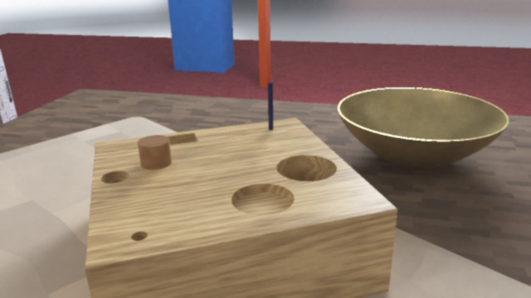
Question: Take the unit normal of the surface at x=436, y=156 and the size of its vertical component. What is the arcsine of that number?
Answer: about 41 degrees

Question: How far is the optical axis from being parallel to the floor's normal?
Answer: about 66 degrees

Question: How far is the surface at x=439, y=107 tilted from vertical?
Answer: about 39 degrees

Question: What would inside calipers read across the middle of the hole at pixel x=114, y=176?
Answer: about 0.02 m

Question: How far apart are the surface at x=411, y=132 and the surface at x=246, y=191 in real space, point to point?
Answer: about 0.34 m

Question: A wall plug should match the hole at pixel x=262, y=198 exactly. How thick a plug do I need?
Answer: about 0.05 m

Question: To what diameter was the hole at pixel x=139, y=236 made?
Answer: about 0.01 m

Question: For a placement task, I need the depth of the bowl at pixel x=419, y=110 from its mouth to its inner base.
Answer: about 0.06 m

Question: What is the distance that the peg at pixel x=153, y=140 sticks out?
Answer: about 0.02 m

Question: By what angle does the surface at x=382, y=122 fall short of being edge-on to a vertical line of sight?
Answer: about 49 degrees

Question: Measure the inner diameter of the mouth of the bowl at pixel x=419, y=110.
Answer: about 0.19 m

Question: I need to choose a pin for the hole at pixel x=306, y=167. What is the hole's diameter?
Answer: about 0.05 m

